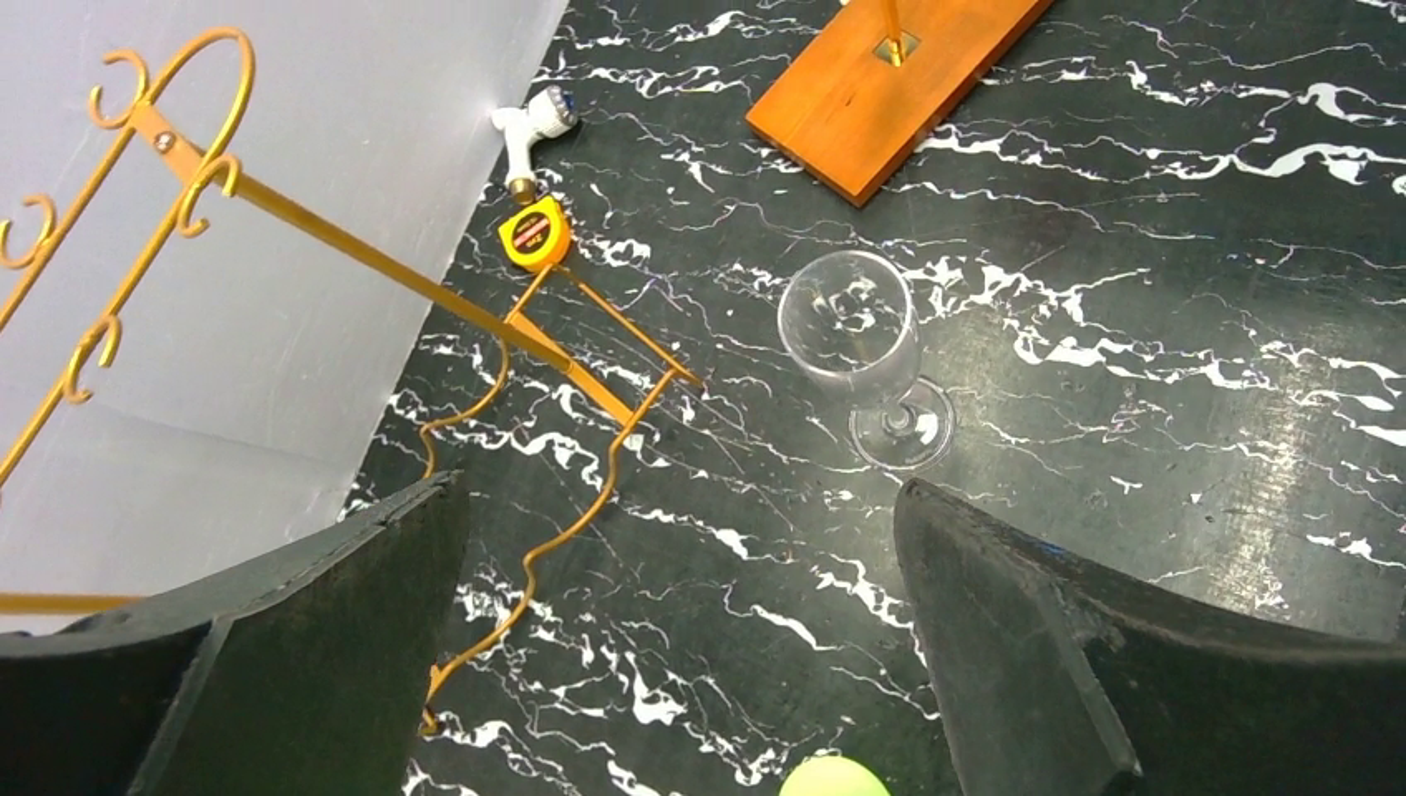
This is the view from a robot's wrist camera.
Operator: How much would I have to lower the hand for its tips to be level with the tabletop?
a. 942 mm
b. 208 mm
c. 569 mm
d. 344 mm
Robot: d
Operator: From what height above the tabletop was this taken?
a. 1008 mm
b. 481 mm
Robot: b
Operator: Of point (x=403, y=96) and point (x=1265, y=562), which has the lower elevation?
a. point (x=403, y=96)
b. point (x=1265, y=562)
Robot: b
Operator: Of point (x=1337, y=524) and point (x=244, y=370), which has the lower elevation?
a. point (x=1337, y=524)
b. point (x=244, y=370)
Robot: a
